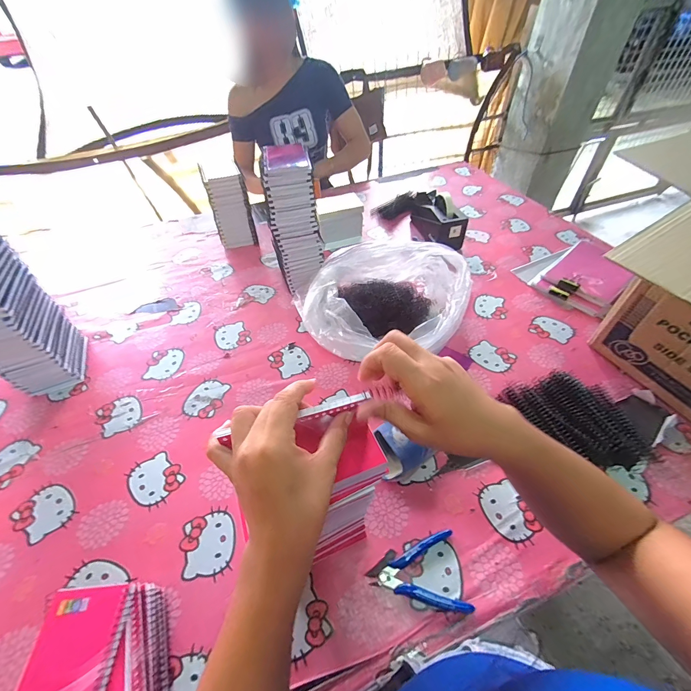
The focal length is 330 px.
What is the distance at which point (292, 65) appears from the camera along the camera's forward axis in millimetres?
1112

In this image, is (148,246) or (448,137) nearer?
(148,246)

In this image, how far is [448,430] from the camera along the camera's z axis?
254 mm

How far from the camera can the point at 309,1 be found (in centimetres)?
140.2

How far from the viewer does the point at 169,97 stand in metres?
1.342

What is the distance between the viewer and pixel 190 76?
1.321 m

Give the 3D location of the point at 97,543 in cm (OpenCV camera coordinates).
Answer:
(-34.8, 27.8, 46.7)

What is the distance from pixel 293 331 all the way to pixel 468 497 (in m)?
0.456

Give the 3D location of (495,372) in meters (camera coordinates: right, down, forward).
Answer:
(0.290, 0.052, 0.646)

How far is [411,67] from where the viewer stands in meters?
1.566

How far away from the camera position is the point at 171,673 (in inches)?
14.86

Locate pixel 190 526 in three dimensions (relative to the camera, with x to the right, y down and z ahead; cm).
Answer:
(-22.3, 26.0, 48.1)

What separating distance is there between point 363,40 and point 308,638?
203.7 cm

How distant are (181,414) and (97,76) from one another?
1417 millimetres

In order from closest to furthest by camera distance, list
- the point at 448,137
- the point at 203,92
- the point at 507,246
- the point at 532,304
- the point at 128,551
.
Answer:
the point at 128,551 < the point at 532,304 < the point at 507,246 < the point at 203,92 < the point at 448,137

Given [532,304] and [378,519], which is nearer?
[378,519]

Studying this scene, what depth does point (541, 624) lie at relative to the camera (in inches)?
41.88

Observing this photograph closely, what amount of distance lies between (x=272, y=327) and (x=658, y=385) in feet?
2.397

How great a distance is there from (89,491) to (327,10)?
1.915 metres

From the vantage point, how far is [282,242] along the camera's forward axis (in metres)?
0.709

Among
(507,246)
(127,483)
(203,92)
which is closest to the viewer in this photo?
(127,483)

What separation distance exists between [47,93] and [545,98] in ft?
7.122

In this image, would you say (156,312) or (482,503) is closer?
(482,503)
